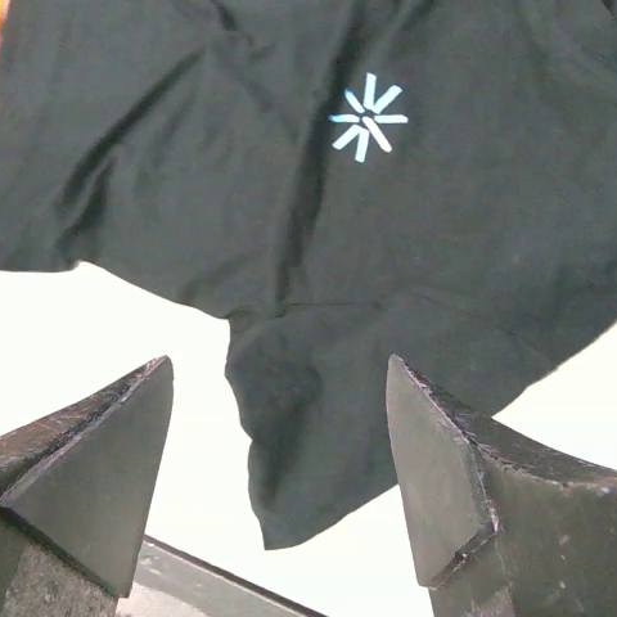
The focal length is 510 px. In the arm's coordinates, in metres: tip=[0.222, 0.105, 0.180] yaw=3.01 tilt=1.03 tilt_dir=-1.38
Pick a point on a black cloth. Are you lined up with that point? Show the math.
Black cloth: at (161, 134)
Where the gripper would land if lowered straight down: (423, 355)
Error right in the picture ≈ -0.209 m
Error up in the picture ≈ 0.176 m
Picture right, in the arm's axes = (cos(yaw), sin(yaw)) = (cos(3.01), sin(3.01)) = (-0.991, 0.131)
Picture up, in the arm's axes = (-sin(yaw), cos(yaw)) = (-0.131, -0.991)
Move = error right × picture right + error up × picture up = -0.209 × (-0.991, 0.131) + 0.176 × (-0.131, -0.991) = (0.184, -0.202) m
Target = tip + move = (0.222, 0.105) + (0.184, -0.202) = (0.406, -0.097) m
Length of the move = √(0.184² + (-0.202)²) = 0.273 m
Lined up (within 0.02 m)? 0.273 ≥ 0.02, so no
